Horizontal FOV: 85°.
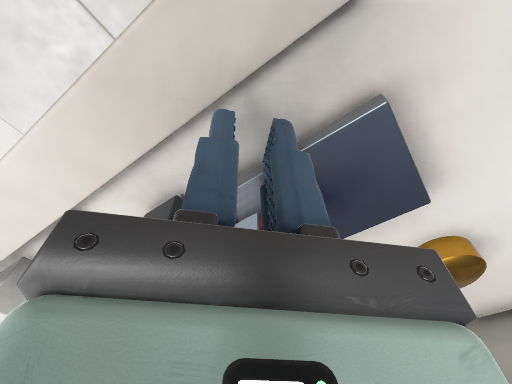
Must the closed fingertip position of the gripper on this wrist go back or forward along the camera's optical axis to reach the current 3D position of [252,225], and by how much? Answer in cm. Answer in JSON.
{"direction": "forward", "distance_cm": 5.4}

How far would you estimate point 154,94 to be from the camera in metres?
0.147

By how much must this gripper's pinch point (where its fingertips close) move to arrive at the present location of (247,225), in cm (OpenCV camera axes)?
(-0.3, 5.4, 5.8)

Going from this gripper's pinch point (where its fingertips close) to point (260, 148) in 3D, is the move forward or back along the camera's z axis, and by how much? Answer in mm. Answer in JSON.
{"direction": "forward", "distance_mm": 52}

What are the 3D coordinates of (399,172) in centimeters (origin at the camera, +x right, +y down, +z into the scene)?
(10.0, -1.4, 19.5)

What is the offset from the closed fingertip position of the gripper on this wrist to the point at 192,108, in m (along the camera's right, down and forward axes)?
(-0.031, -0.016, 0.001)

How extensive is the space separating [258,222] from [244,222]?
14 millimetres

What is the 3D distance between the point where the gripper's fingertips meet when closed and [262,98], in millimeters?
42

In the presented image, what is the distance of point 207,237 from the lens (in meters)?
0.065

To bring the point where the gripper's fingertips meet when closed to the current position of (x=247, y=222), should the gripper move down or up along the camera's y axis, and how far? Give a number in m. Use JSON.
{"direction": "down", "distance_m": 0.052}

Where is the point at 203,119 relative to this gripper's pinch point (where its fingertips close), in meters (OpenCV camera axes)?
(-0.032, -0.019, 0.037)

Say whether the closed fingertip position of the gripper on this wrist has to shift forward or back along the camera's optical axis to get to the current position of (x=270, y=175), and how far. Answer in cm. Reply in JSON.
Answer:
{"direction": "back", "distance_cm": 2.0}

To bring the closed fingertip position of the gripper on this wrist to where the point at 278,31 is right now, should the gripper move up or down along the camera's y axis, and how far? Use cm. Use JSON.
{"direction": "up", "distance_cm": 4.4}

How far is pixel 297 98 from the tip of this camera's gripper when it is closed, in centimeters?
5.1

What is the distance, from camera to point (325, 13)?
0.123 meters

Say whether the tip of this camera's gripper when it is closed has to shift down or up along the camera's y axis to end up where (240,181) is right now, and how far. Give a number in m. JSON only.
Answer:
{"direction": "down", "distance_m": 0.021}

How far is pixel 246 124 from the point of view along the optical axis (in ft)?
0.625

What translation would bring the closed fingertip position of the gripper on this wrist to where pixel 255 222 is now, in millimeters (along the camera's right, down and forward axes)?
(3, 51, 55)
